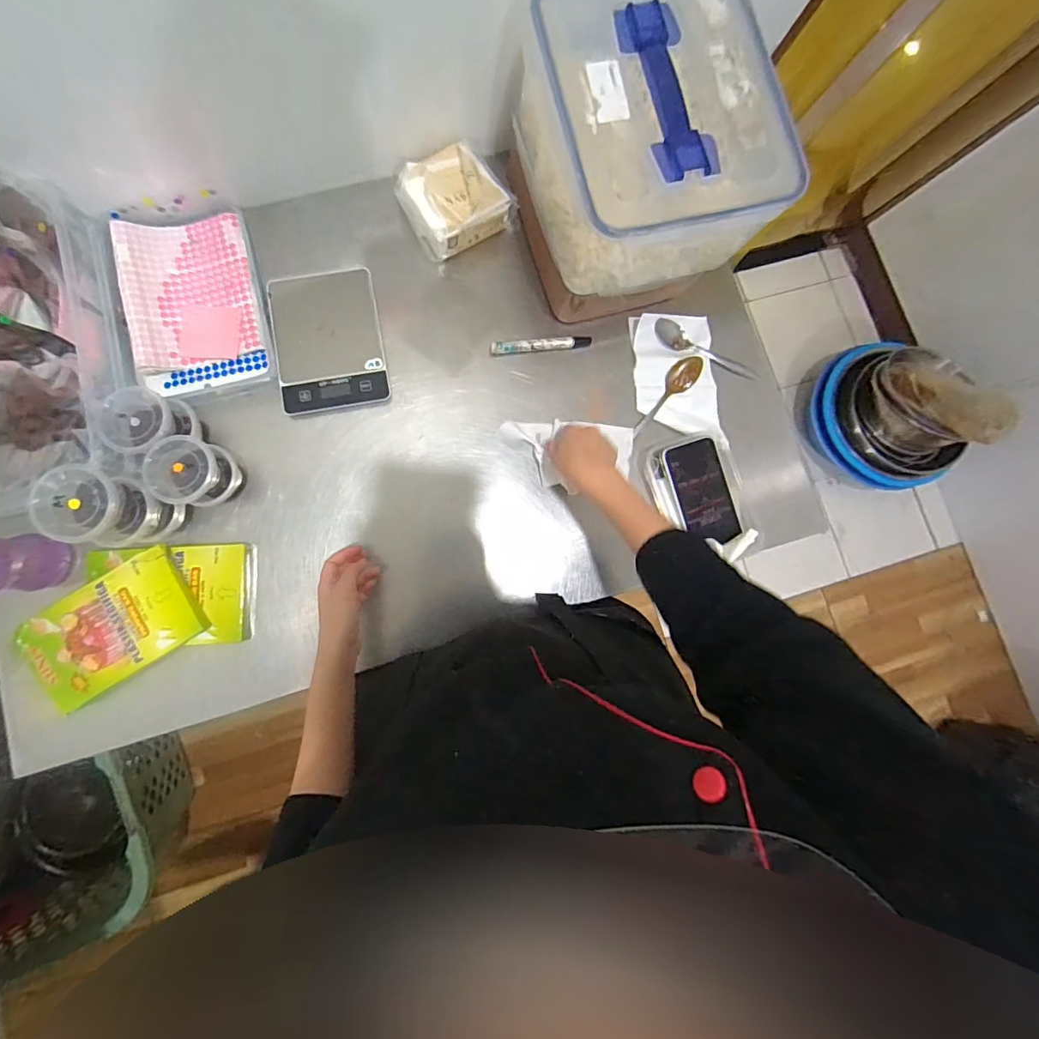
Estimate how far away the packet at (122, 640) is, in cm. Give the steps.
Endpoints: (34, 678), (187, 584)
Physical span ~ 21.6 cm
Span in pixels = sqrt((187 - 34)**2 + (678 - 584)**2) = 180 px
Focal length ~ 490 px
Depth = focal length * physical span / span in pixels = 490 * 21.6 / 180 = 58.8 cm
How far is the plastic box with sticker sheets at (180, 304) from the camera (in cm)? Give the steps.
Endpoints: (175, 225), (208, 392)
Physical span ~ 23.1 cm
Span in pixels = sqrt((208 - 175)**2 + (392 - 225)**2) = 170 px
Depth = focal length * physical span / span in pixels = 490 * 23.1 / 170 = 66.6 cm
